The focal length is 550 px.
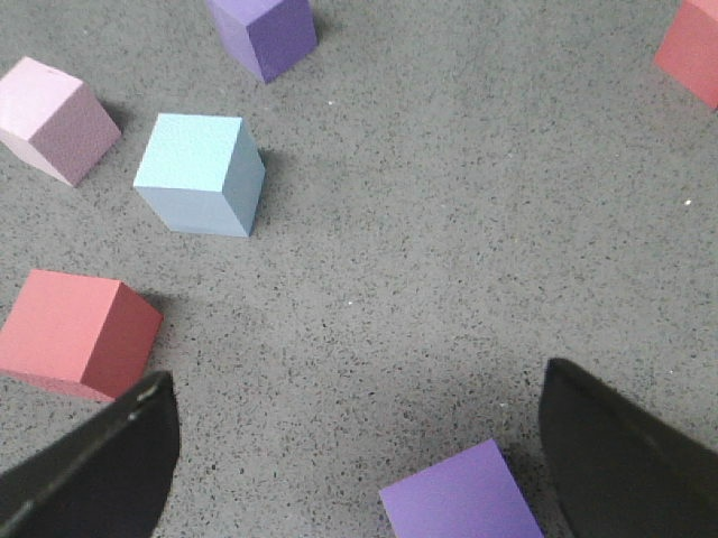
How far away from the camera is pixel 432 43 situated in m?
0.471

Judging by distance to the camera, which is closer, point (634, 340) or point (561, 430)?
point (561, 430)

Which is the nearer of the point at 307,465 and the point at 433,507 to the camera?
the point at 433,507

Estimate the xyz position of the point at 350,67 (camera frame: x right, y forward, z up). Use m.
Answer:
(-0.004, 0.467, 0.159)

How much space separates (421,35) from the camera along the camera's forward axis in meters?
0.476

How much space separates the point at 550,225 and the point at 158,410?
33.0 centimetres

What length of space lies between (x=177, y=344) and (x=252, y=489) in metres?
0.107

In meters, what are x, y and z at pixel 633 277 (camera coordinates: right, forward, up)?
(0.179, 0.360, -0.014)

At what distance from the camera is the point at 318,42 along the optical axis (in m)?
0.484

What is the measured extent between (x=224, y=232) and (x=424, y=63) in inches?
8.58

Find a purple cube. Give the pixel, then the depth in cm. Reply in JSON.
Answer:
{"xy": [463, 502], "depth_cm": 25.5}

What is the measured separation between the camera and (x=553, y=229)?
0.381 m

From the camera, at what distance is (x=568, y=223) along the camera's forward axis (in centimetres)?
38.2

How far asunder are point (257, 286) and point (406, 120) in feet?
0.577

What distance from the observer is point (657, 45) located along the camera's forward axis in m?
0.445

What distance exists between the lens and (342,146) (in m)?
0.430

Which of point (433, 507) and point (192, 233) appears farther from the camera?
point (192, 233)

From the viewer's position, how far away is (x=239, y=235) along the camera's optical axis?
1.313 ft
